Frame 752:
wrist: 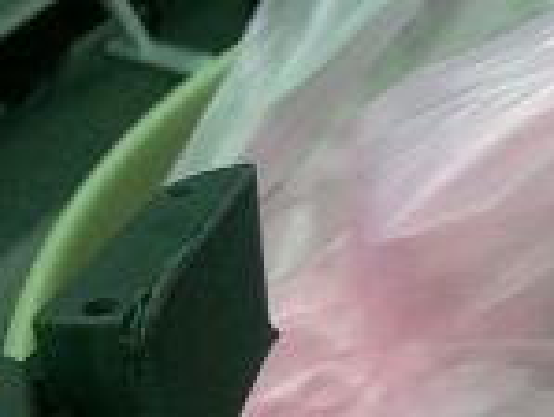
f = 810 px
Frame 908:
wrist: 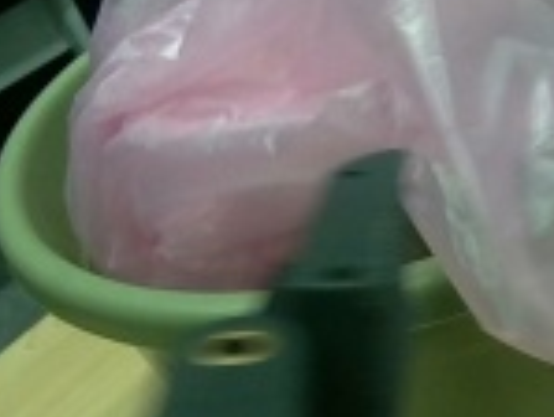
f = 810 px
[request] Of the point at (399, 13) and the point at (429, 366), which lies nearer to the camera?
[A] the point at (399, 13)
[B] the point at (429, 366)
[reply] A
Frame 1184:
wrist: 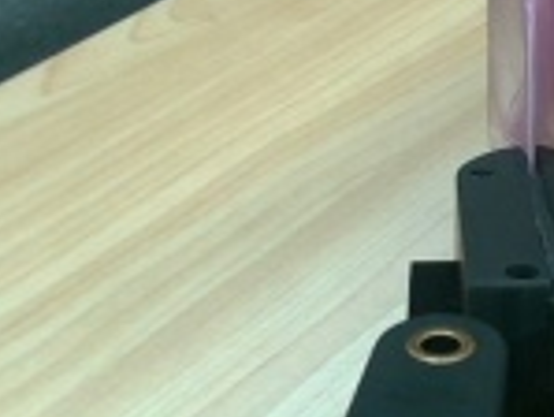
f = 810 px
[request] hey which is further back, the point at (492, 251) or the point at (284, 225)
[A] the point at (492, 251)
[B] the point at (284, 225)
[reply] B
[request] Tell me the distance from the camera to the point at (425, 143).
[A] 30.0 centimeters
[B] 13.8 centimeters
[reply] A
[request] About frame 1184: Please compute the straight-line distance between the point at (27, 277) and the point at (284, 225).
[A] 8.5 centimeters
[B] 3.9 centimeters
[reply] A
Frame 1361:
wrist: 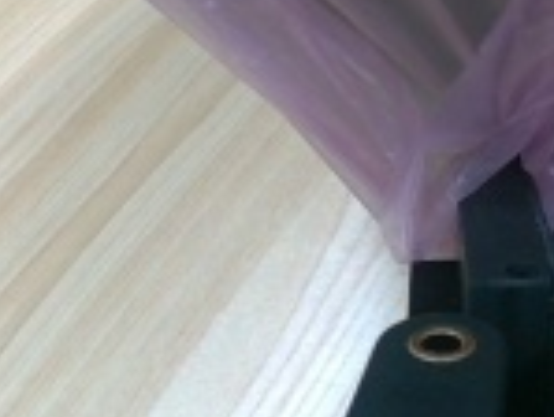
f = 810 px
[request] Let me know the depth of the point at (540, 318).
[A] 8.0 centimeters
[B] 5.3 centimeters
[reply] A
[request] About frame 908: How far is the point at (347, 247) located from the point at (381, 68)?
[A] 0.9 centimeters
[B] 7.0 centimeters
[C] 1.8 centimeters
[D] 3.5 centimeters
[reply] B
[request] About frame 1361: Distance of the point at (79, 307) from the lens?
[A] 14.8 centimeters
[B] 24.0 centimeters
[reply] B
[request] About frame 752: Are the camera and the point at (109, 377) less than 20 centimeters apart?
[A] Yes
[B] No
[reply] A
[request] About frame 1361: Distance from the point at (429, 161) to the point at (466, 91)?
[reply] 1.4 centimeters
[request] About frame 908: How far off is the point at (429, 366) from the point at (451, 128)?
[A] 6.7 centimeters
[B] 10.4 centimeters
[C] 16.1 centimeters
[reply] A
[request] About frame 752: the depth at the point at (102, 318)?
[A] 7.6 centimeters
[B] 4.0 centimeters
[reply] A
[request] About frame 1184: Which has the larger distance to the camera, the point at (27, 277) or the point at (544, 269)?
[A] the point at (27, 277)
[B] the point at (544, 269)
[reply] A
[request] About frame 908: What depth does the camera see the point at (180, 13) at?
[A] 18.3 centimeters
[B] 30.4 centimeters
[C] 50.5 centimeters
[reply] A
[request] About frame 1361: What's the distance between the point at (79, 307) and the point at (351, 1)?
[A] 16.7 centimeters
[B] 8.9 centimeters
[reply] A
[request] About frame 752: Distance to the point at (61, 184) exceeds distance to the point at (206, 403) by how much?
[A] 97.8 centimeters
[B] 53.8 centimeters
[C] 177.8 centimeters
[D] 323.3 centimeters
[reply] C
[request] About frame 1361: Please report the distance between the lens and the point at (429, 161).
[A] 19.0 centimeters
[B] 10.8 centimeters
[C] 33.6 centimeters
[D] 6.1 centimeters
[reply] B
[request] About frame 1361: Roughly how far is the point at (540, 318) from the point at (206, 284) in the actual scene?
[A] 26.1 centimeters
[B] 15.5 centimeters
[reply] B
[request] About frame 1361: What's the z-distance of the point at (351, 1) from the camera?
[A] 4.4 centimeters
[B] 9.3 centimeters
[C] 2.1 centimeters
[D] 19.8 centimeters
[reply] B
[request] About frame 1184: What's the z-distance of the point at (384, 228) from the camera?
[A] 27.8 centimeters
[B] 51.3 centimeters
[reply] A
